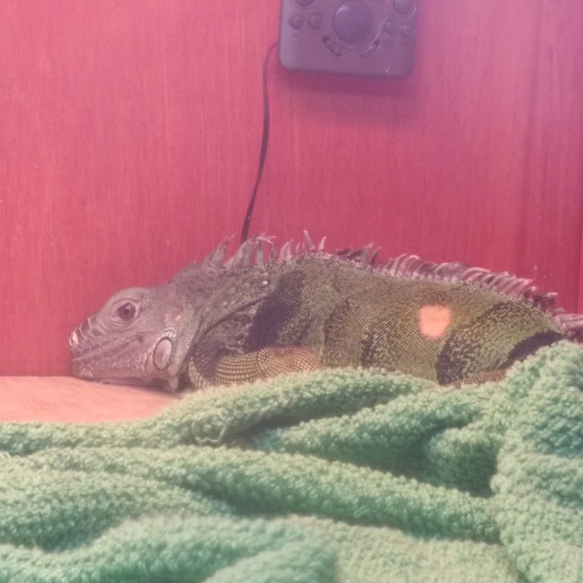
Not the length, the width: how wide is the black cable located at (264, 144), in centimetres?
0.3 cm
How far away does the black cable located at (264, 144) sit from the point where this was shot, in centimetres?
85.6 cm
